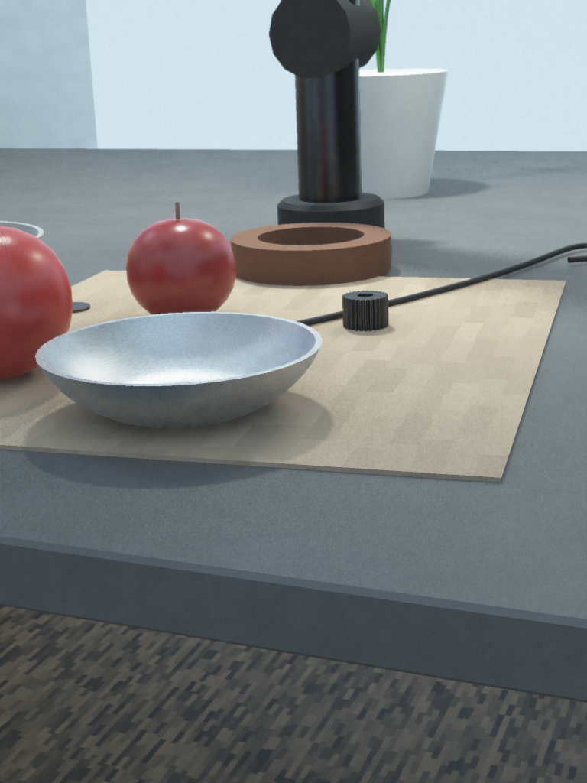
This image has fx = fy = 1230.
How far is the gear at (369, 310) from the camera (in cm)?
71.1
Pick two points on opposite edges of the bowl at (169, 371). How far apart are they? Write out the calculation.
Physical size ≈ 11.5 cm
Edges: (48, 378), (311, 363)
Apparent size = √((311 - 48)² + (378 - 363)²) = 263 px
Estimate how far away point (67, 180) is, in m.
1.45
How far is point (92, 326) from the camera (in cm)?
60.4
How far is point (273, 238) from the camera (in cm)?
89.7
